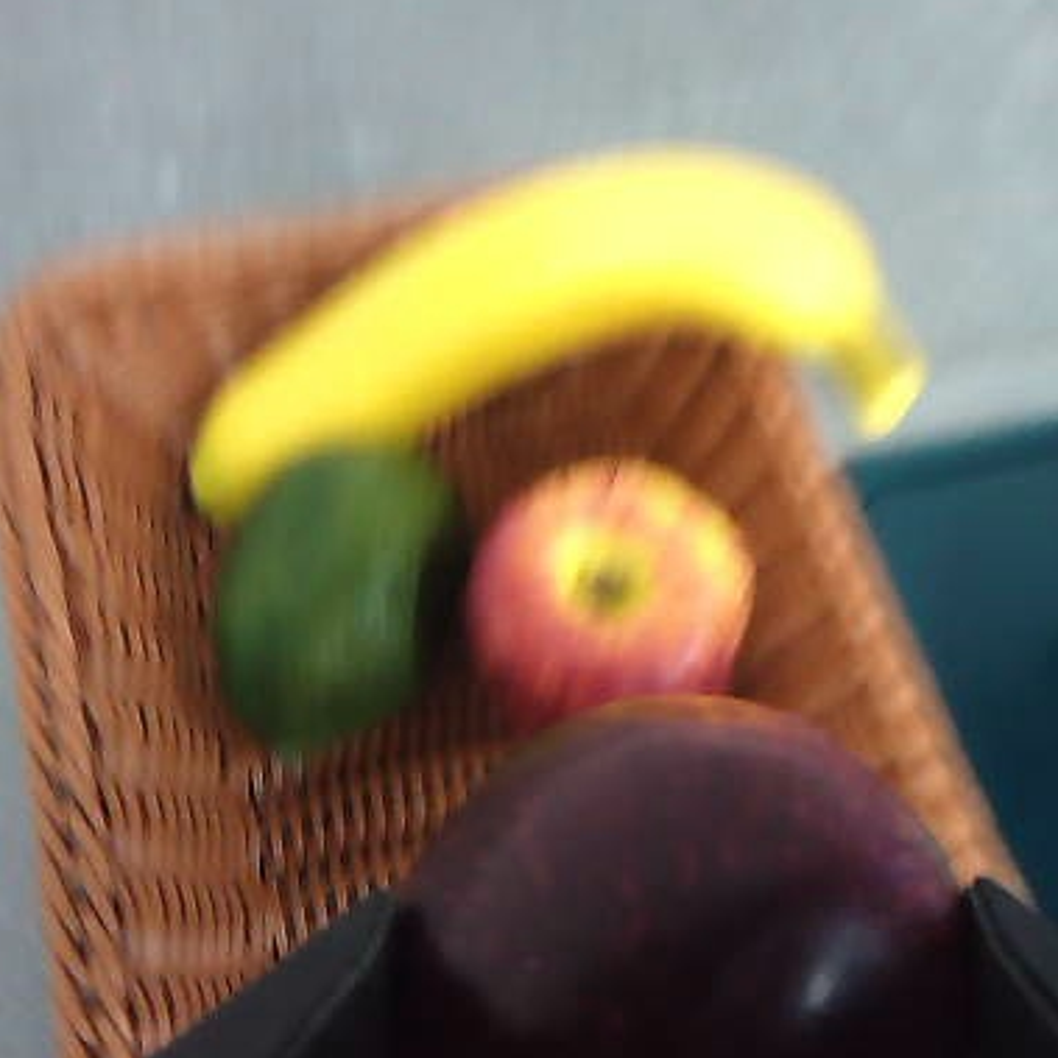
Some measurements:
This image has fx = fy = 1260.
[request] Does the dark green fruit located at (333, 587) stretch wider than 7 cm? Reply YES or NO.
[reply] NO
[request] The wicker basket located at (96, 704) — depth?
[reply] Roughly 29.0 cm
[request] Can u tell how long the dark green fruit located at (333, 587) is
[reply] Roughly 7.7 cm
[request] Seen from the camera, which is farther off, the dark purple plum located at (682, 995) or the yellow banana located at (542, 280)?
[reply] The yellow banana
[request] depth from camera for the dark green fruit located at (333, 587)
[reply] Roughly 30.1 cm
